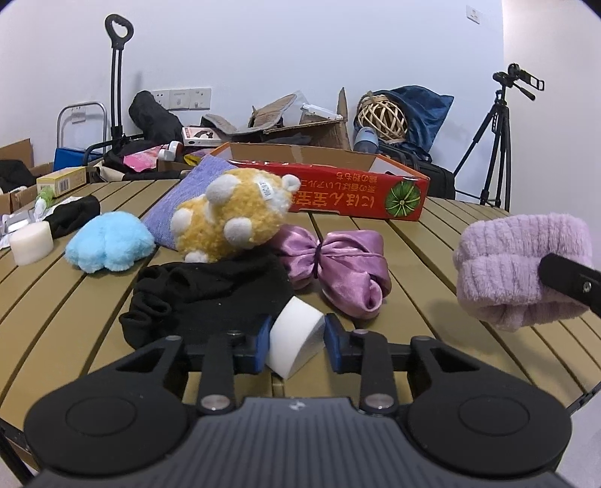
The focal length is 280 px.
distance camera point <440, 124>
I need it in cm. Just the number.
90.7
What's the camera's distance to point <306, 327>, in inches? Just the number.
5.3
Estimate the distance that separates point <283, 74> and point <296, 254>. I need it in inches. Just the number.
40.1
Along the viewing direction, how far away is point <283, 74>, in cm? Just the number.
94.5
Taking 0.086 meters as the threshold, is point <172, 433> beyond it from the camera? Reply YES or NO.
NO
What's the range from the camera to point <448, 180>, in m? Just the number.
0.810
